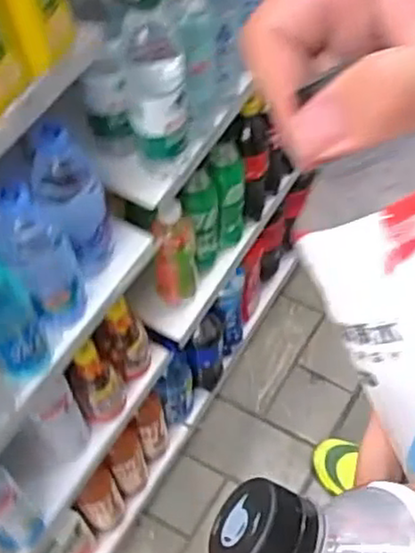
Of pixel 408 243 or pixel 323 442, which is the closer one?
pixel 408 243

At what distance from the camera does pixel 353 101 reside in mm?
209

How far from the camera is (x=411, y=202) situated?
0.213 metres

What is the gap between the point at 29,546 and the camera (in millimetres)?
949

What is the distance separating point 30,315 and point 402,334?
56.1cm

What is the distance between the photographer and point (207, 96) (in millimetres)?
852

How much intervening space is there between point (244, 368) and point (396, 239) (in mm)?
1354

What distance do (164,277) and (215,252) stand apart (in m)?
0.114

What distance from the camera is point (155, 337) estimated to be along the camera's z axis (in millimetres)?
1084

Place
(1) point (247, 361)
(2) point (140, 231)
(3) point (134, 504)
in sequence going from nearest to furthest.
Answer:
(2) point (140, 231) < (3) point (134, 504) < (1) point (247, 361)

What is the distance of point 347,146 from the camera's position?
0.216 metres

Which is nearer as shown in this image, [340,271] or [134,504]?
[340,271]

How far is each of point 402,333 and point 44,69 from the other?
1.513ft

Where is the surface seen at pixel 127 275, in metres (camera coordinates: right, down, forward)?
(-0.097, 0.001, 0.859)

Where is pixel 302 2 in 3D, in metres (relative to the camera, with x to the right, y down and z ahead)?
(0.031, -0.088, 0.241)

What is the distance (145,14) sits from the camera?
692mm

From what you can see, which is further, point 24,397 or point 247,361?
point 247,361

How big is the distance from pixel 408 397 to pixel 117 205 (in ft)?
2.340

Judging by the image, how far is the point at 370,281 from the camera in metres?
0.222

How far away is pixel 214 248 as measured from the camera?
1122mm

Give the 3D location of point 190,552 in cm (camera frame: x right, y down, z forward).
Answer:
(-3.5, 55.1, 132.8)

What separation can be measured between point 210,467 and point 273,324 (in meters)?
0.372

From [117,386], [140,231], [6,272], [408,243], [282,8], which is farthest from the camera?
[117,386]
